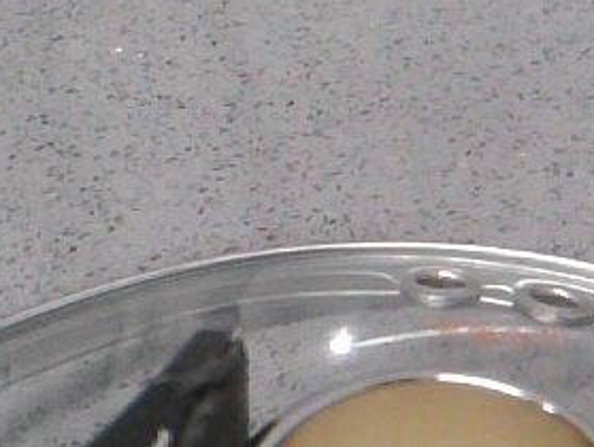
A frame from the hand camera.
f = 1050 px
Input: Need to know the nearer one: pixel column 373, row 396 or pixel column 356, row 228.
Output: Pixel column 373, row 396.
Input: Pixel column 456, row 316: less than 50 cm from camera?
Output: Yes.
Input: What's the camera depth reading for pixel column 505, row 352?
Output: 22.7 cm.
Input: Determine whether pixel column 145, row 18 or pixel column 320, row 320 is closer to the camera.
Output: Pixel column 320, row 320.
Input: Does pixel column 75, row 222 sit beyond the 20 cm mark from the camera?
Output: Yes.
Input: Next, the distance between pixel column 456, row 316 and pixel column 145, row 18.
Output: 17.0 cm.
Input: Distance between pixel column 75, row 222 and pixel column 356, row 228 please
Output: 7.2 cm.
